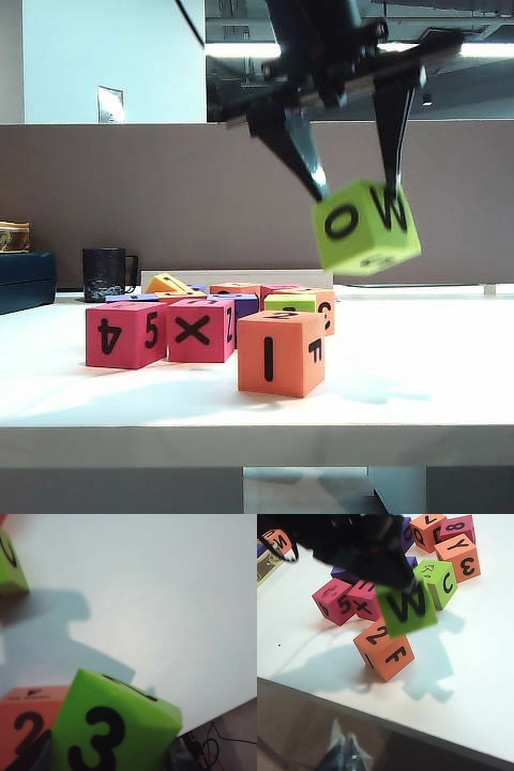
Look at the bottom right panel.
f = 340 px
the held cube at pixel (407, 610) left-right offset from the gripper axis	3 cm right
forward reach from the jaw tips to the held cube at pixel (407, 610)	23 cm
